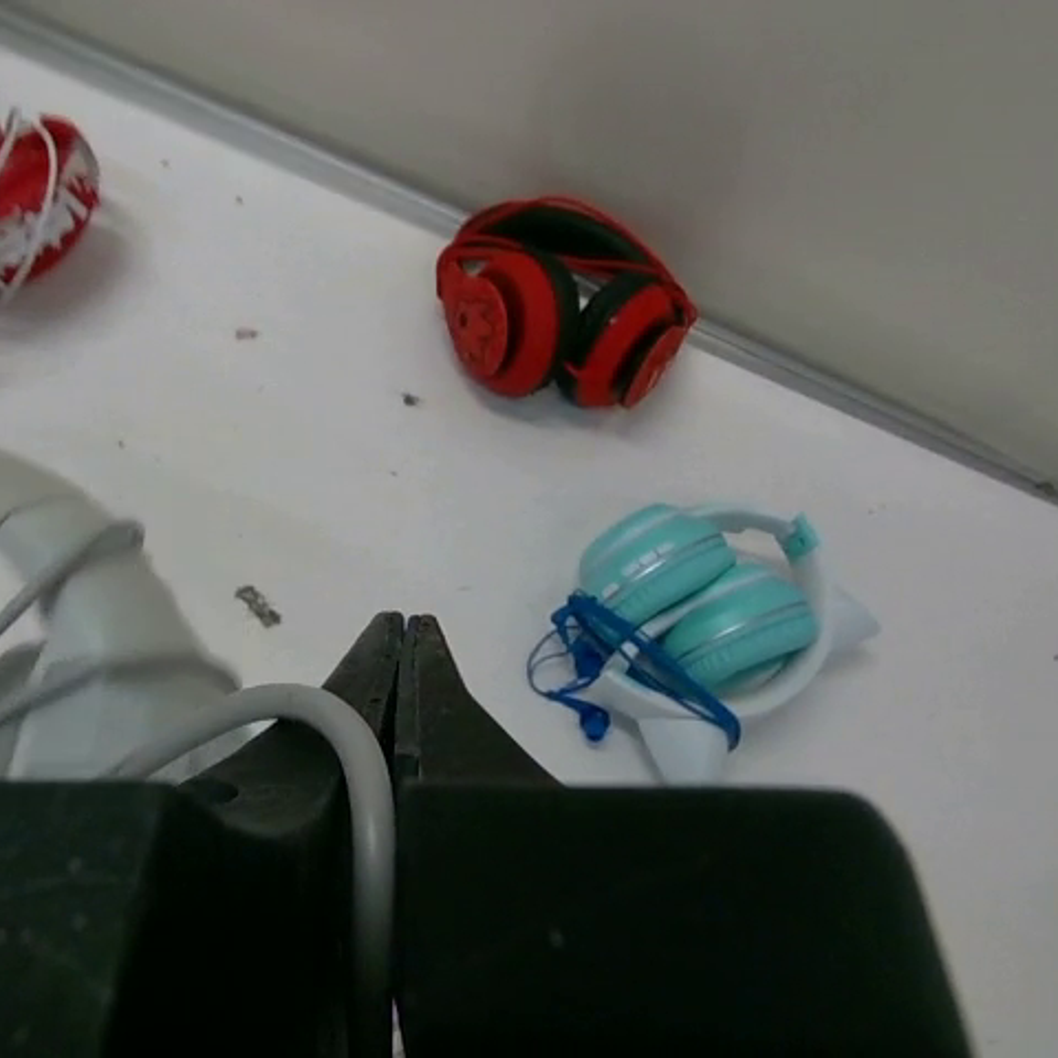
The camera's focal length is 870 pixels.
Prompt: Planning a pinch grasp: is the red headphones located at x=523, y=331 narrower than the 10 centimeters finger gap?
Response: no

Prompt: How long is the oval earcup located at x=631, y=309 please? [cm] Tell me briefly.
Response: The actual length of the oval earcup located at x=631, y=309 is close to 8.3 centimeters.

